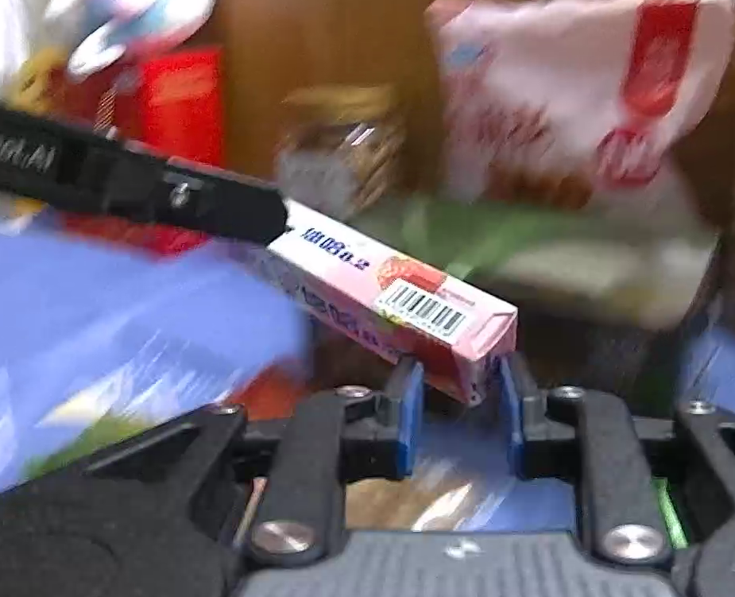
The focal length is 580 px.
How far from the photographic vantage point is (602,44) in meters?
0.356

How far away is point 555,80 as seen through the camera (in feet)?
1.237

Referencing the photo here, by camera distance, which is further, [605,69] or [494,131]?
[494,131]

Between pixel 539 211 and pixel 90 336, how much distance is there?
32.4cm

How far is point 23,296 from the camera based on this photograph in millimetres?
478

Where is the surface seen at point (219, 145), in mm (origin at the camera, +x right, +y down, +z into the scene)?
(-160, -157, 601)

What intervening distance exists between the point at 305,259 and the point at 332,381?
0.584ft

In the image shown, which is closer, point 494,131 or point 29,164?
point 29,164

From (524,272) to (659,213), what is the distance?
0.151 m

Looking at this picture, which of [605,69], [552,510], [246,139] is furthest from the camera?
[246,139]

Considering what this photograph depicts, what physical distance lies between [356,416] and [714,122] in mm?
374

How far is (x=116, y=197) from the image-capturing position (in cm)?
12.3

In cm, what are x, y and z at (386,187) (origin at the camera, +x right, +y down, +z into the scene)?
(1.5, -9.3, 49.1)

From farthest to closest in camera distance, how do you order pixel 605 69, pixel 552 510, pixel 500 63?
1. pixel 500 63
2. pixel 605 69
3. pixel 552 510

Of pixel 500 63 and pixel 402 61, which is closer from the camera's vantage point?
pixel 500 63

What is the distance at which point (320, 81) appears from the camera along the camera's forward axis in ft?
1.810

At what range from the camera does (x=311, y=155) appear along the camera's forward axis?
18.56 inches

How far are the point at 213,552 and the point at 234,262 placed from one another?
49.6 cm

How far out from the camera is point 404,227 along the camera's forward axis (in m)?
0.347

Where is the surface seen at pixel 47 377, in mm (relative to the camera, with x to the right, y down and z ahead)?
(-215, 57, 352)

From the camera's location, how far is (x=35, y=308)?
0.453 metres

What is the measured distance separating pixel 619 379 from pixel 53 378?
1.101 feet

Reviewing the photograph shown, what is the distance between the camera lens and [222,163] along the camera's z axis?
60.9 cm
